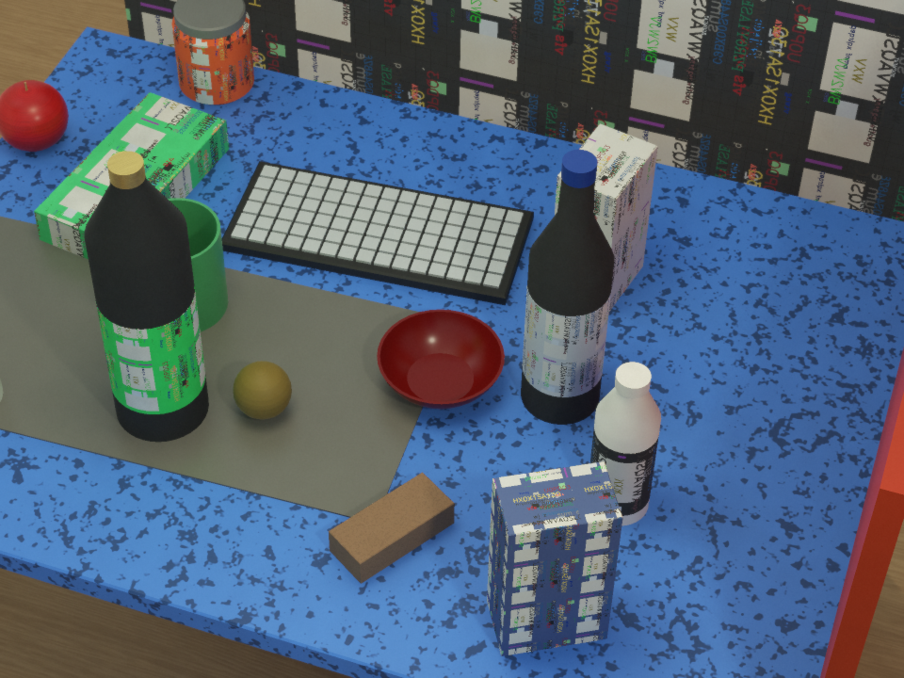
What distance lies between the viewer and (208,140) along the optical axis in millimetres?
1998

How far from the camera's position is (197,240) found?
1.884 m

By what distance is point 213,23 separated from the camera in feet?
6.656

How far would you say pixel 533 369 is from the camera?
1.758m

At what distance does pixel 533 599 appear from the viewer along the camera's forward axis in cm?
156.4

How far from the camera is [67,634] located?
2.468m

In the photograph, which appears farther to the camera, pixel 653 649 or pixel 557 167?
pixel 557 167

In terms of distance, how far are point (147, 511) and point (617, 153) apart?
1.825 feet

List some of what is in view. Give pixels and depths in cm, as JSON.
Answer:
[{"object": "keyboard", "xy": [379, 233], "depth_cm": 194.4}, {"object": "ball", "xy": [262, 390], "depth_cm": 175.3}]

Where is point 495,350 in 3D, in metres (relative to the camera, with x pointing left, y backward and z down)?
(-0.042, -1.817, 0.011)

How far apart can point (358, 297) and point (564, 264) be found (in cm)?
32.0

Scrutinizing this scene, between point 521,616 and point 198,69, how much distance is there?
78.6cm

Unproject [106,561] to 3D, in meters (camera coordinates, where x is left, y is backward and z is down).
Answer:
(0.307, -1.681, 0.198)

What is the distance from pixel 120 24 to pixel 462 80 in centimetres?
129.5

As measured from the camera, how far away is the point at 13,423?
5.856 ft

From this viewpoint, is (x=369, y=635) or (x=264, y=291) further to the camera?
(x=264, y=291)

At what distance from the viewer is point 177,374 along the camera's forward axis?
1.714 meters

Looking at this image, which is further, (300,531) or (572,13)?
(572,13)
